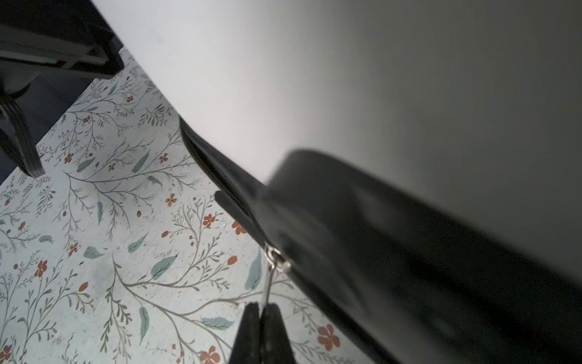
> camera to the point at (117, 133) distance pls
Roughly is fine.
~338 millimeters.
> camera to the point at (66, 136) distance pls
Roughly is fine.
~374 millimeters.
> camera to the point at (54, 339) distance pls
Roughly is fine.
~215 millimeters.
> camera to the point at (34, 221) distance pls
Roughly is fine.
~298 millimeters.
